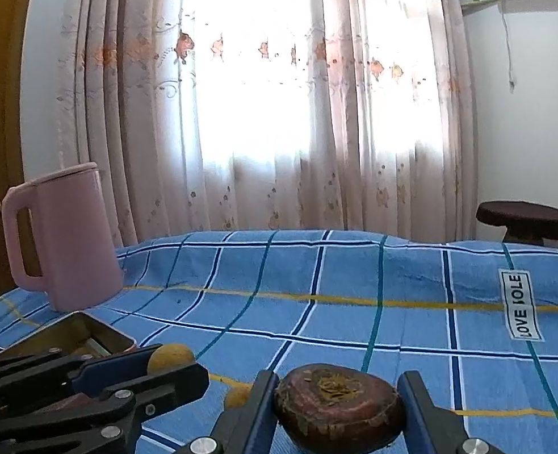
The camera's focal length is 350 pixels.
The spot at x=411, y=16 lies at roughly 68 inches from the camera.
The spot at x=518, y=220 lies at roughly 63 inches from the camera.
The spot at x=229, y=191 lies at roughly 51 inches from the camera.
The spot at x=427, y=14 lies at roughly 70 inches from the camera.
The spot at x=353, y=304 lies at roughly 15 inches from the camera.
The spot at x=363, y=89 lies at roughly 61 inches from the camera.
